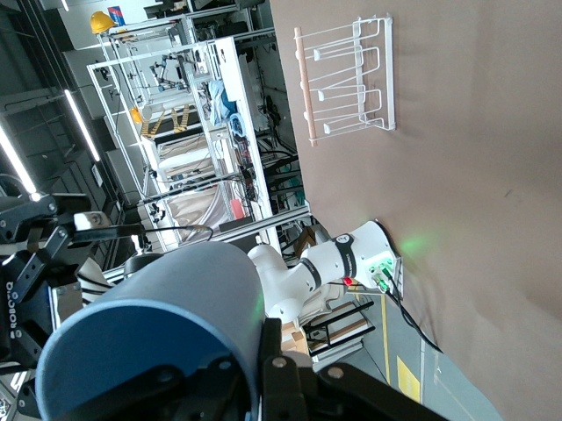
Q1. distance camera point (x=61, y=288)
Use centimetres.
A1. 28.2

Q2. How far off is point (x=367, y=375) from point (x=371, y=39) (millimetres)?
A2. 801

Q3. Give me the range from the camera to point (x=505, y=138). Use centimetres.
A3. 51.3

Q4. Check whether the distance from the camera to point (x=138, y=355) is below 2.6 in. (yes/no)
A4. No.

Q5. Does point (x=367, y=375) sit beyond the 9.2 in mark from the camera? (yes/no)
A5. No.

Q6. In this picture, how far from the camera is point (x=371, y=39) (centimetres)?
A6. 75.6

